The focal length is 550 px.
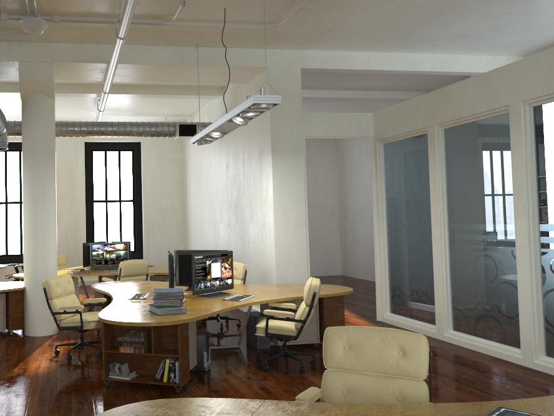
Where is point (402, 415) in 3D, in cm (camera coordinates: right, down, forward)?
(59, 100, 289)

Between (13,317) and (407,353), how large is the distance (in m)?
6.48

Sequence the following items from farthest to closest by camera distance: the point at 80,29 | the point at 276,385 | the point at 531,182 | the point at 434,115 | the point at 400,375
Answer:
the point at 434,115 → the point at 80,29 → the point at 531,182 → the point at 276,385 → the point at 400,375

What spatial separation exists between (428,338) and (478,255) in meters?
1.44

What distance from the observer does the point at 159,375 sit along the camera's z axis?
544cm

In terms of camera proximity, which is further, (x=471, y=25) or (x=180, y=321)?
(x=471, y=25)

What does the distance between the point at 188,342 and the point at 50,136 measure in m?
4.33

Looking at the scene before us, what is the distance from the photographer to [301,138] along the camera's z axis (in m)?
9.21

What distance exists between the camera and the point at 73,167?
14118 mm

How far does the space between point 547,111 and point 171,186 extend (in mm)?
10420

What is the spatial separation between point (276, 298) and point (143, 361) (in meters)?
1.85

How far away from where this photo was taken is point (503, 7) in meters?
8.09

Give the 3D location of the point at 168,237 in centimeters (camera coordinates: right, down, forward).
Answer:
(-301, 82, 1525)

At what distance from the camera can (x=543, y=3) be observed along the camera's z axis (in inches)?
319

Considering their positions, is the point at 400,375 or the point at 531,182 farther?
the point at 531,182

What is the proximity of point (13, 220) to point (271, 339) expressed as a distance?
1574cm

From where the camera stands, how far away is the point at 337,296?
7517 mm

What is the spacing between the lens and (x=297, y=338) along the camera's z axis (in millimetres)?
6284

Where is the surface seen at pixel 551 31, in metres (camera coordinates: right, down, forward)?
(4.06, -2.68, 9.39)

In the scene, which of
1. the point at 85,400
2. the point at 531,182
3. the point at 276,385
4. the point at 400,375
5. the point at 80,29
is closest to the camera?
the point at 400,375

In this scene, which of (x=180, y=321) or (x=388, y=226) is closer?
(x=180, y=321)

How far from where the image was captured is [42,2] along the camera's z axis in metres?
6.34

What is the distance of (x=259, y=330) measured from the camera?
633cm
